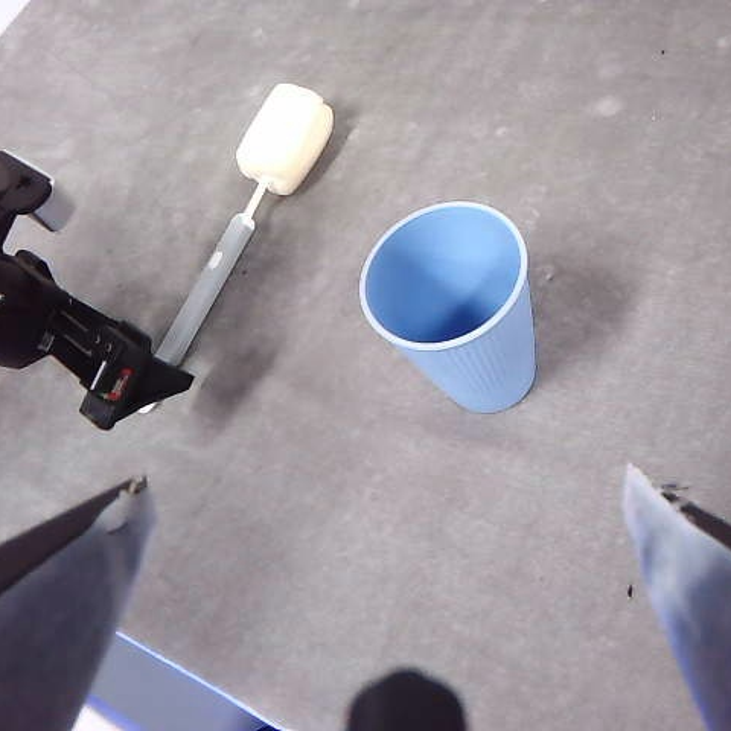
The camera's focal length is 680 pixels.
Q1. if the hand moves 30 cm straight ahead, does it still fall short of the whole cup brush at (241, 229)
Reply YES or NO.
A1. YES

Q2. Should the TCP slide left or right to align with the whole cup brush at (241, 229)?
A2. Left

